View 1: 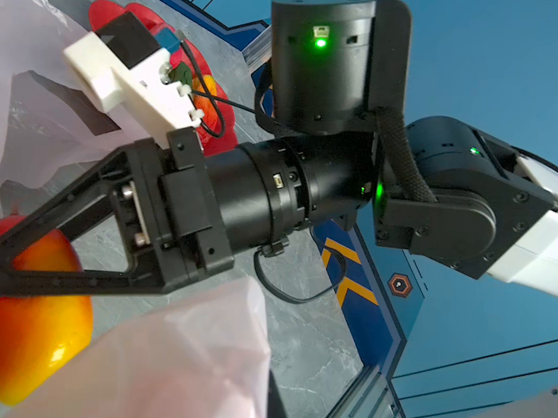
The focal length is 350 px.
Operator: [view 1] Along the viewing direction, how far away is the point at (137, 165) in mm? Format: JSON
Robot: {"value_mm": 153}
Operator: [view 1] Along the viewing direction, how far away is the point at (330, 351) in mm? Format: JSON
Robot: {"value_mm": 627}
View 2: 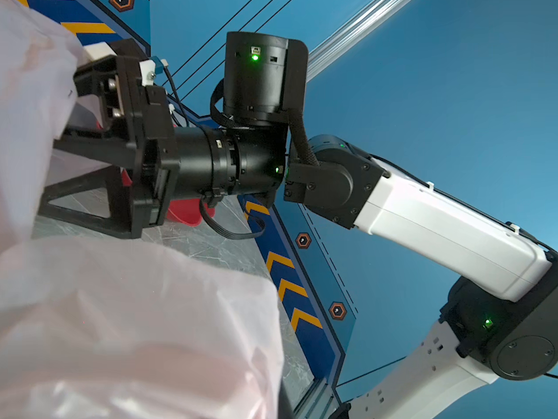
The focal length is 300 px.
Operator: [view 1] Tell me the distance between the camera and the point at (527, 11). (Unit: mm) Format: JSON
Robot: {"value_mm": 638}
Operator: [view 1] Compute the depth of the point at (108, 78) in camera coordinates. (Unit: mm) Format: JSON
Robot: {"value_mm": 179}
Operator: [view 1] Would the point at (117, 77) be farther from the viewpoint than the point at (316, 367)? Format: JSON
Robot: {"value": false}
